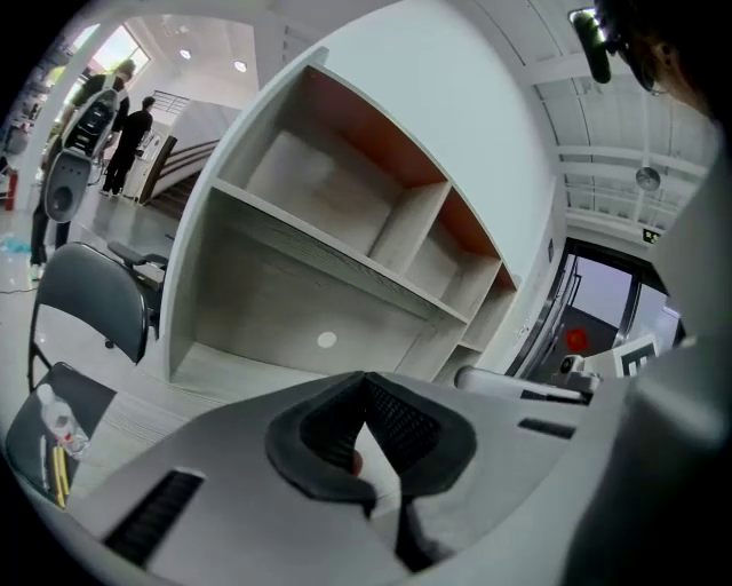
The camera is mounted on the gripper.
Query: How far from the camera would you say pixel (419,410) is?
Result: Approximately 2.5 in.
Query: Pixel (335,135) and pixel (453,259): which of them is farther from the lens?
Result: Pixel (453,259).
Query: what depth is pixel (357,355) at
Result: Approximately 19.7 in.
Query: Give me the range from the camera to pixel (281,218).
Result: Approximately 7.6 in.
